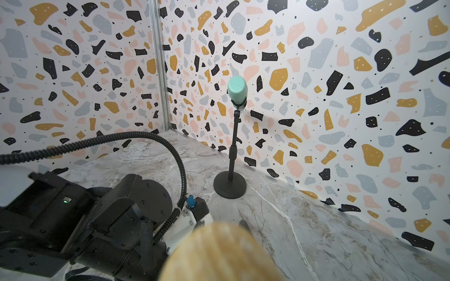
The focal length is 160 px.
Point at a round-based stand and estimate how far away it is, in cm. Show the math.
Position in the image: (230, 189)
Edge pixels: (213, 183), (246, 187)
Size in the image = sqrt((246 - 213)^2 + (187 - 183)^2) = 33 px
Actual size ≈ 11.1 cm
Depth = focal length * actual size / size in the image = 160 * 11.1 / 33 = 53.8 cm
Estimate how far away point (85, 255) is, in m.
0.18
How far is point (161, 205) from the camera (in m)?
0.20
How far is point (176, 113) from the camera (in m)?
0.86
